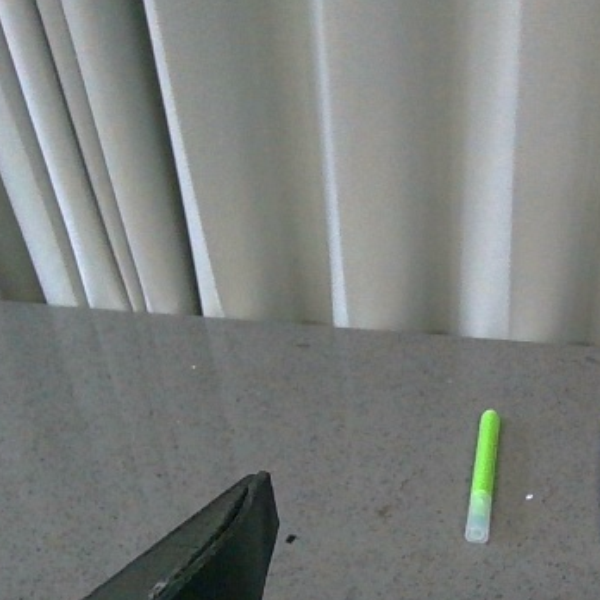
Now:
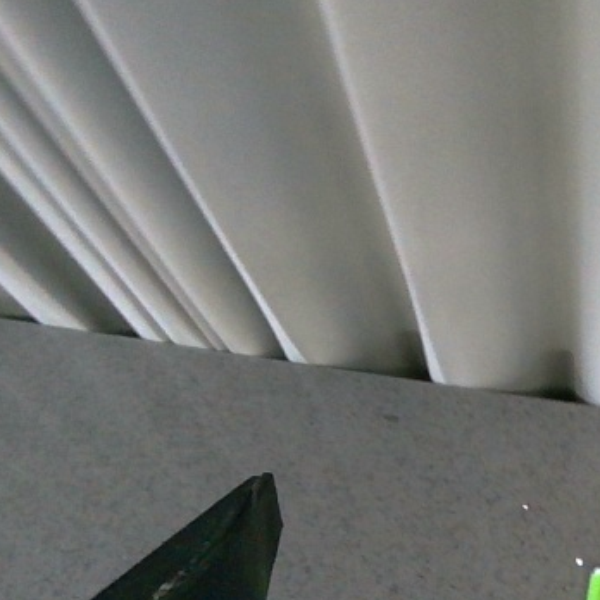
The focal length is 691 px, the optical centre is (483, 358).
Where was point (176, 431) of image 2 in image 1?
[95, 357]
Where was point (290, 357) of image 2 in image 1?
[208, 312]
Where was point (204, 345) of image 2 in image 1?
[123, 307]
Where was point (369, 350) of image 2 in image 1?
[281, 304]
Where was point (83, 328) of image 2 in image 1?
out of view
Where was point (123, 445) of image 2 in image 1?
[39, 367]
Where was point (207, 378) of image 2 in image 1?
[125, 326]
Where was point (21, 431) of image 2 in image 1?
out of view
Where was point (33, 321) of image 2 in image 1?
out of view
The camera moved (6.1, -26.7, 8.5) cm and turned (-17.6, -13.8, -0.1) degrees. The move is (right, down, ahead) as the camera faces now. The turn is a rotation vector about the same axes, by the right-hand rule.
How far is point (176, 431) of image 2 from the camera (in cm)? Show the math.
Match in image 1: (95, 357)
Lens distortion: small
Corrected for the turn = (95, 357) rotated by (17.6, 13.8, 0.1) degrees = (280, 147)
Shift in y = 147 - 431 = -284 px
Pixels from centre = 147 - 358 = -211 px
Depth = (focal length * move down - pixels from centre * move ahead) / shift = (691 * (-26.7) - (-211) * 8.5) / (-284) = (-18449.7 - (-1793.5)) / (-284) = -16656.2 / (-284) = 58.6 cm
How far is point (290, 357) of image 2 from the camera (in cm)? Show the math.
Match in image 1: (208, 312)
Lens distortion: small
Corrected for the turn = (208, 312) rotated by (17.6, 13.8, 0.1) degrees = (376, 96)
Shift in y = 96 - 357 = -261 px
Pixels from centre = 96 - 358 = -262 px
Depth = (focal length * move down - pixels from centre * move ahead) / shift = (691 * (-26.7) - (-262) * 8.5) / (-261) = (-18449.7 - (-2227)) / (-261) = -16222.7 / (-261) = 62.2 cm
